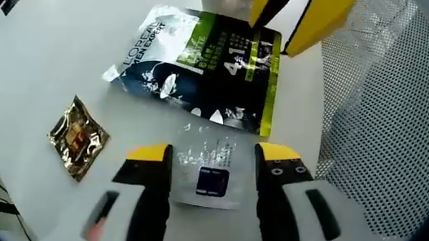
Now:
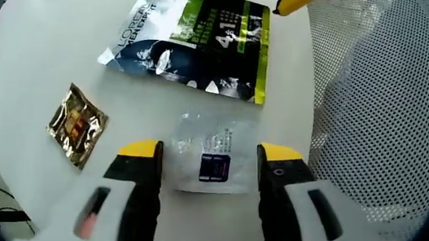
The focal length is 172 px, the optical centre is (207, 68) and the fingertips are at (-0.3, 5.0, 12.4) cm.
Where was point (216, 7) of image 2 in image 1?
[226, 31]
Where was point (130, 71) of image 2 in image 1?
[134, 92]
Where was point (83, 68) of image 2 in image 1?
[87, 83]
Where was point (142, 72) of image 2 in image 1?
[147, 95]
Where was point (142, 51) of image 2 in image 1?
[147, 72]
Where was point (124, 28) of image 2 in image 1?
[131, 45]
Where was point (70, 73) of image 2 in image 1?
[74, 86]
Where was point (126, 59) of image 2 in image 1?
[131, 79]
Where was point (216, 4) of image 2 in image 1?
[227, 27]
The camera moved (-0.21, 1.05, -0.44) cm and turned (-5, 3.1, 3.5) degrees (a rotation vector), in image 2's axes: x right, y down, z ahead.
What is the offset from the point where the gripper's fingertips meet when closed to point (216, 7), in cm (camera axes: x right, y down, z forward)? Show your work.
Match in image 1: (226, 31)
Lens distortion: small
Corrected for the turn = (226, 31) rotated by (5, -3.1, -3.5) degrees = (214, 14)
Parallax in y = 14 - 7 = 7 px, too small to triangulate
Depth ≈ 18.0 cm
Right of the camera ≈ 1.0 cm
Down from the camera ≈ -6.6 cm
From the fingertips = (right, down, depth) - fingertips = (1.0, -6.6, 18.0) - (-0.3, 5.0, 12.4) = (1.3, -11.6, 5.6) cm
Is that point where the fingertips would close? no
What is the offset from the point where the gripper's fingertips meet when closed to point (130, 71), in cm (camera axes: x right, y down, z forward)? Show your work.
Match in image 1: (134, 92)
Lens distortion: too large to triangulate
Depth ≈ 14.5 cm
Right of the camera ≈ -6.9 cm
Down from the camera ≈ 0.3 cm
From the fingertips = (right, down, depth) - fingertips = (-6.9, 0.3, 14.5) - (-0.3, 5.0, 12.4) = (-6.6, -4.7, 2.1) cm
Is that point where the fingertips would close? no
